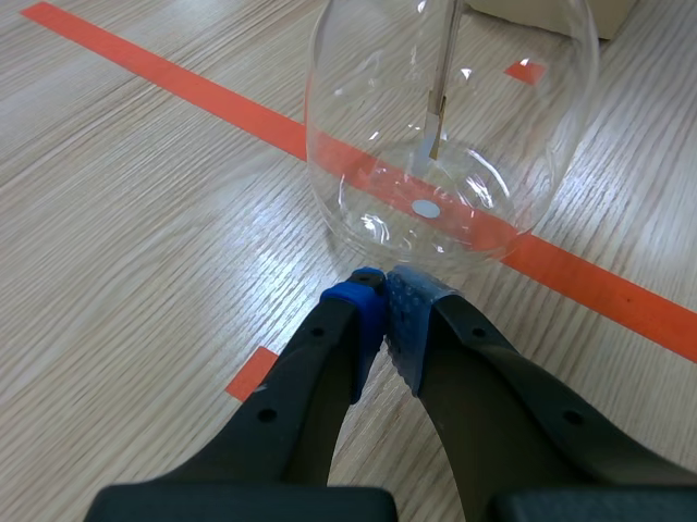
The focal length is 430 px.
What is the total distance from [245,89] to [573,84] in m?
0.18

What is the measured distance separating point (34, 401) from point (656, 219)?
0.825 feet

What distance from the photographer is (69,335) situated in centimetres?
16.2

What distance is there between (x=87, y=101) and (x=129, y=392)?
18.1 cm

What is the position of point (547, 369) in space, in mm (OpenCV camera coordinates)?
(67, 34, 147)

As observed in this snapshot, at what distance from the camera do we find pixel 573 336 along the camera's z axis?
15.3cm

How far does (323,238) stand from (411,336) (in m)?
0.07

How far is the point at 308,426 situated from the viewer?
0.09m

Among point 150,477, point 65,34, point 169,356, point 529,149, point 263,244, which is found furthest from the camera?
point 65,34

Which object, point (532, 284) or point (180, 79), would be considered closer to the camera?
point (532, 284)

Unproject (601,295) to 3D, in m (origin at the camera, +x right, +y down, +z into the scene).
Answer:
(0.095, 0.010, 0.161)

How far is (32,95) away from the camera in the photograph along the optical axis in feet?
0.81

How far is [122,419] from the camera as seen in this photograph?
0.474 ft

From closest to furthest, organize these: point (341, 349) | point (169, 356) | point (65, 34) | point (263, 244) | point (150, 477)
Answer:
1. point (341, 349)
2. point (150, 477)
3. point (169, 356)
4. point (263, 244)
5. point (65, 34)

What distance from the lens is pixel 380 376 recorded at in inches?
5.84

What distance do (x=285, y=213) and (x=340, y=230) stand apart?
26 millimetres

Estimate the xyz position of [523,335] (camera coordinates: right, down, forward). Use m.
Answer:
(0.062, 0.024, 0.154)

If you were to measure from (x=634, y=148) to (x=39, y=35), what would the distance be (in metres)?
0.36

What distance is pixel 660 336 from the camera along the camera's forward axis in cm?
15.1

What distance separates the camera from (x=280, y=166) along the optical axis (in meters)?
0.21

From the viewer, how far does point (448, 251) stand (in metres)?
0.17

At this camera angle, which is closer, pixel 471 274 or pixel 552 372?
pixel 552 372

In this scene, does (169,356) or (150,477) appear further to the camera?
(169,356)
